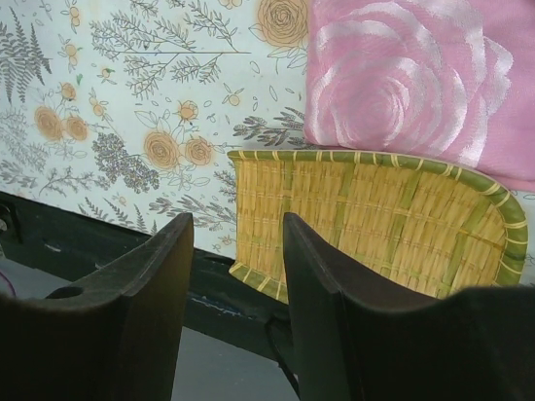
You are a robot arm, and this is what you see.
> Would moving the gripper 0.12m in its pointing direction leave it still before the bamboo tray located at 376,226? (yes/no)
No.
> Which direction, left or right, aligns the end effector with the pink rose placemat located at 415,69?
right
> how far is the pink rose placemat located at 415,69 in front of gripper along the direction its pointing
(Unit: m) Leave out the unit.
0.125
